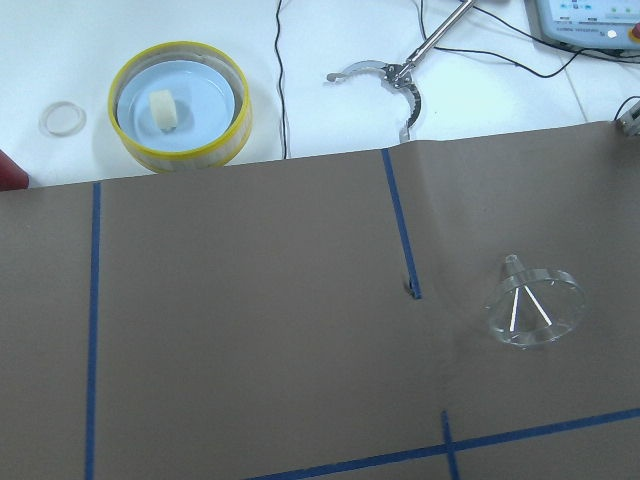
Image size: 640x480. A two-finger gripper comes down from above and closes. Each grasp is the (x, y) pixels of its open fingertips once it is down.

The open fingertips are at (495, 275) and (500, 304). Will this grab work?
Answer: No

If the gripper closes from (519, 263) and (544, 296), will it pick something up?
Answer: Yes

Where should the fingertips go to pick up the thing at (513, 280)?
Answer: [[531, 266], [538, 294]]

